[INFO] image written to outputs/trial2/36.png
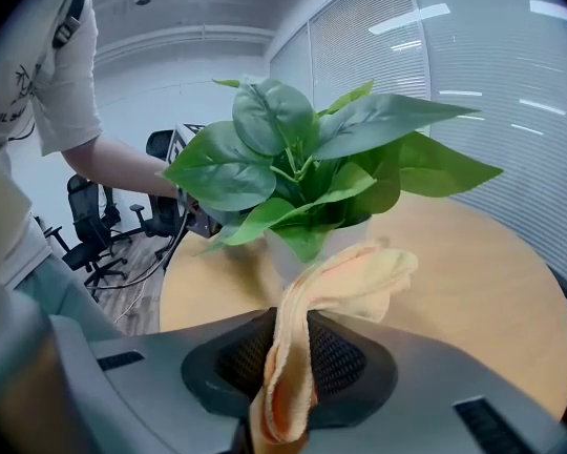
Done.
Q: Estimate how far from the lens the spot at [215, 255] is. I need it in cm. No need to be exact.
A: 25 centimetres
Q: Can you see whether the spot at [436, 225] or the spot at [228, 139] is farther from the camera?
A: the spot at [436, 225]
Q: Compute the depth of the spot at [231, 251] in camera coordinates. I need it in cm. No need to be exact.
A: 26 centimetres
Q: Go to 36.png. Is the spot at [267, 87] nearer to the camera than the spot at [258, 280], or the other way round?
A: the spot at [267, 87]
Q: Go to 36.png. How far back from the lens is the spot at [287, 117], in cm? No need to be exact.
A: 10 centimetres
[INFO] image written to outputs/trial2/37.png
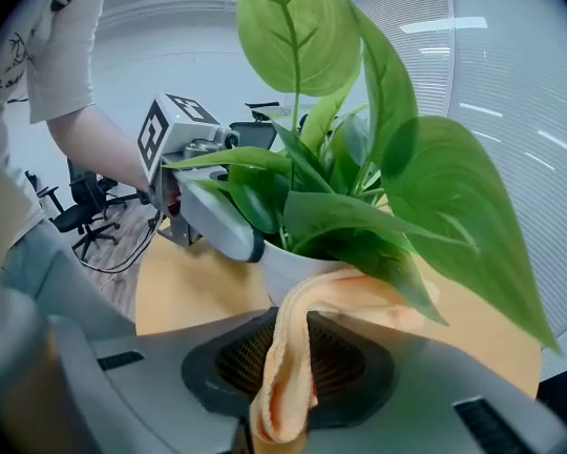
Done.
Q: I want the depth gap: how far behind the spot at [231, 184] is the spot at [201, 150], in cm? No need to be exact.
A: 3 centimetres
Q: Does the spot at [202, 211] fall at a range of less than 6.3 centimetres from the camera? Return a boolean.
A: false
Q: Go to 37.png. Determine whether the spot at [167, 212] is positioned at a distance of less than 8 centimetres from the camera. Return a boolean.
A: false
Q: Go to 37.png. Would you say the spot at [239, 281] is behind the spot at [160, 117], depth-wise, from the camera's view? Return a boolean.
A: true
